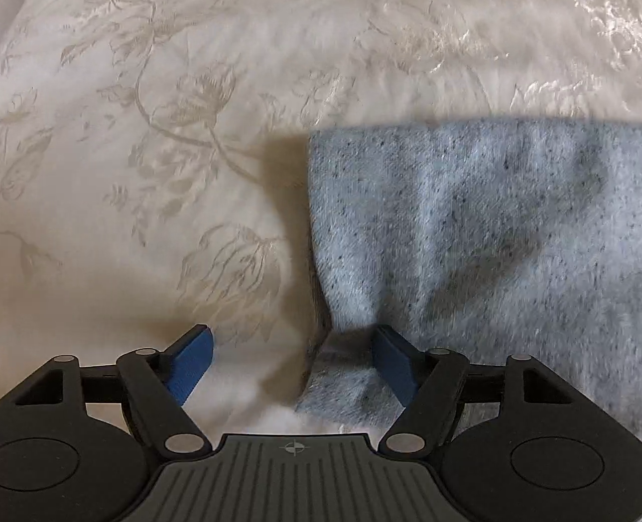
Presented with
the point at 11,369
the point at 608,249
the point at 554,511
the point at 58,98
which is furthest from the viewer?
the point at 58,98

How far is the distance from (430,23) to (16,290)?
1.014ft

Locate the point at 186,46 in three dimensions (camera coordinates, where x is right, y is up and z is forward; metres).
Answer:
(-0.092, 0.150, 0.222)

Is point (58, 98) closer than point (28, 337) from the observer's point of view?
No

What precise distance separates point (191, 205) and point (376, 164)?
0.093 m

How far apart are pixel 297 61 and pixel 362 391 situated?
0.585ft

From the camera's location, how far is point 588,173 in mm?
144

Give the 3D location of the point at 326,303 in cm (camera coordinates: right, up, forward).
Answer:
(0.2, -1.7, 15.1)

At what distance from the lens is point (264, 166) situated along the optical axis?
0.591ft

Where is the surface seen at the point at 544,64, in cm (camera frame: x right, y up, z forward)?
(13.4, 11.3, 17.2)

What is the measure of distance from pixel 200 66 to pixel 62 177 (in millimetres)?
117

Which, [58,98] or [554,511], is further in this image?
[58,98]

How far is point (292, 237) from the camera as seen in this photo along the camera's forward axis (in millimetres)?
167

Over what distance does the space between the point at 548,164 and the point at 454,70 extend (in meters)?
0.074

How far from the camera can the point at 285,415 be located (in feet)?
0.477

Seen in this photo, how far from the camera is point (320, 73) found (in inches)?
7.59

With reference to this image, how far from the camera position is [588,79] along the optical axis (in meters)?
0.165

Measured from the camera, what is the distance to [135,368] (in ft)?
0.288

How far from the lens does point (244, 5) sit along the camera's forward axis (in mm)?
227

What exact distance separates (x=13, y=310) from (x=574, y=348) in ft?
0.995

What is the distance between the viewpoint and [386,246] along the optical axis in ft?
0.497

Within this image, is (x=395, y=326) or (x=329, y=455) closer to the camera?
(x=329, y=455)

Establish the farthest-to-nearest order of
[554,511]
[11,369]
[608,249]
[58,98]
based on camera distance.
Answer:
[58,98], [11,369], [608,249], [554,511]
